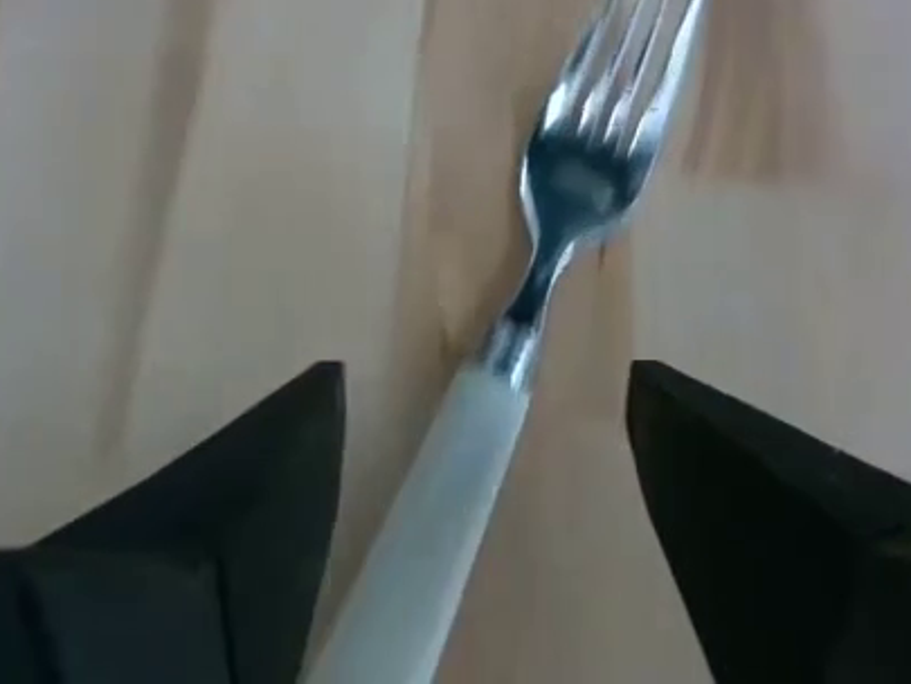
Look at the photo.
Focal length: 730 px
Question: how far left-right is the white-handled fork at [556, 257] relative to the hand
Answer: right by 1.1 centimeters

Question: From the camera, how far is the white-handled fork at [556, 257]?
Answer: about 13.1 centimeters

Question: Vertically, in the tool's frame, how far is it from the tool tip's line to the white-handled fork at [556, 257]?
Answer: up by 1.2 centimeters

